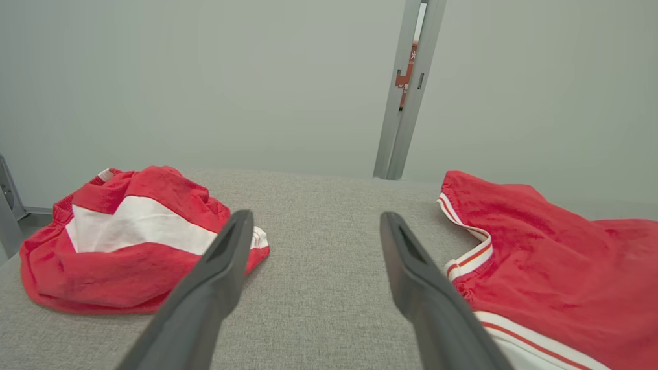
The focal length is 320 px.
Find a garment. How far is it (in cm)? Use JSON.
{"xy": [129, 234], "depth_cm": 22.6}
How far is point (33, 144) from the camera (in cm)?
76.4
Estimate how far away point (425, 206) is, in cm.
41.5
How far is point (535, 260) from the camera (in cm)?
29.4
